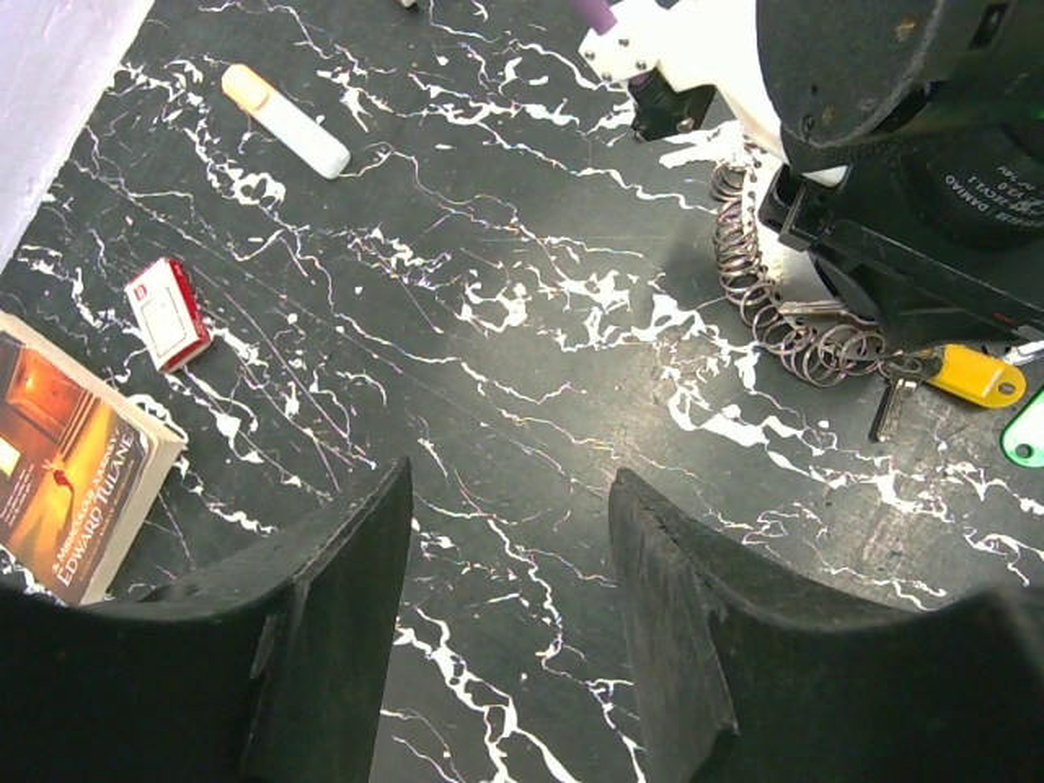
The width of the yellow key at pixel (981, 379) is 2 centimetres.
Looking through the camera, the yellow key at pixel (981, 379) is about 28 centimetres away.
